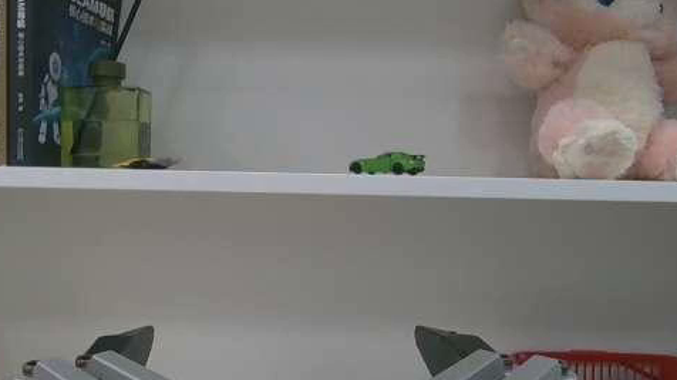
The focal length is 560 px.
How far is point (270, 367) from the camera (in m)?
0.759
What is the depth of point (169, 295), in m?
0.754
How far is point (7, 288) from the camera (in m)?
0.756
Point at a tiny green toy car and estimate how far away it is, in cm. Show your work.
Pixel: (401, 158)
Edges: (350, 163), (424, 163)
Size in the image = 424 - 350 = 74 px
True size: about 7.9 cm
Distance = focal length * true size / size in the image = 560 * 7.9 / 74 = 59.8 cm
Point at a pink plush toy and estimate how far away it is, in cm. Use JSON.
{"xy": [600, 54], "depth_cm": 61.9}
